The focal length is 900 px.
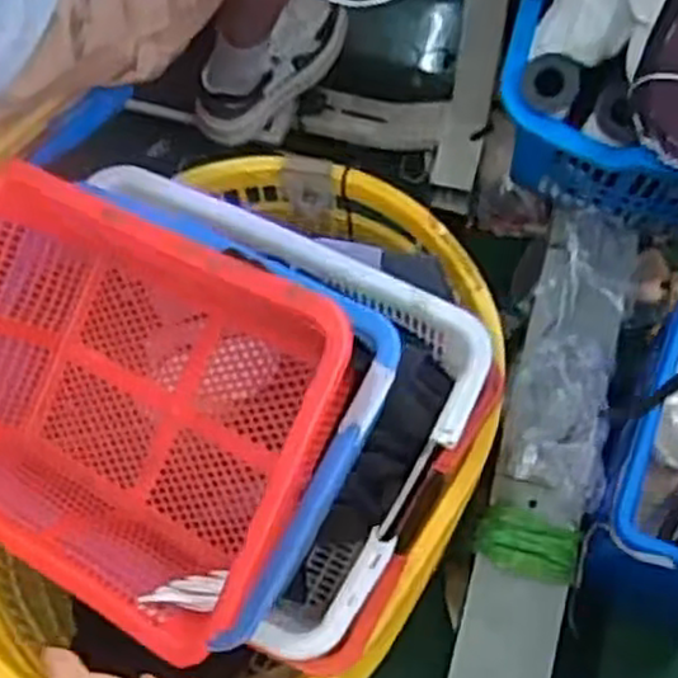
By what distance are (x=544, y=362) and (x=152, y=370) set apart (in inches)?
15.66

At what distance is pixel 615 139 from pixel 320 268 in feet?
1.046

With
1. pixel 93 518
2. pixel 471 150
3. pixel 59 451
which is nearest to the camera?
pixel 93 518

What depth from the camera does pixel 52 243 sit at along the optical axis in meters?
0.848

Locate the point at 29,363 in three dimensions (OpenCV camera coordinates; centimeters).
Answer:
(-29.4, 2.5, 86.9)

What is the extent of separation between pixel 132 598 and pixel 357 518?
23.8 cm

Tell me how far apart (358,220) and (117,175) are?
10.28 inches

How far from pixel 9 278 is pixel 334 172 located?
344 millimetres

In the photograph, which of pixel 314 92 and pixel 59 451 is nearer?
pixel 59 451

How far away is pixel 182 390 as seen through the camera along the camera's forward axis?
828mm

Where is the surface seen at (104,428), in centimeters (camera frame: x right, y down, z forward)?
(-22.3, 8.6, 86.1)

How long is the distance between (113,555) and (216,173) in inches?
16.75

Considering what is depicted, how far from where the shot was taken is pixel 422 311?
827mm

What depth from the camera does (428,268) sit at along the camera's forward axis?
86.5 centimetres

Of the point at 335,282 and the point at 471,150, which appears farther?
the point at 471,150

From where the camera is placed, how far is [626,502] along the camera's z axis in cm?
75.7

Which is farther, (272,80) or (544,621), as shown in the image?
(272,80)

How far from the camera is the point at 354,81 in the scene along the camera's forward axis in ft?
5.190

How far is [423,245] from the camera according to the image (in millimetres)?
963

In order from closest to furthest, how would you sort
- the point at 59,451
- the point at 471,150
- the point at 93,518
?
the point at 93,518, the point at 59,451, the point at 471,150

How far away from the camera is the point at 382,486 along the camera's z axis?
84.1cm

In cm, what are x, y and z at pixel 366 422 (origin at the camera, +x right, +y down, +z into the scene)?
(2.1, 6.5, 69.2)

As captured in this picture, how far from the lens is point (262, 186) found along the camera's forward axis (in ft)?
3.253
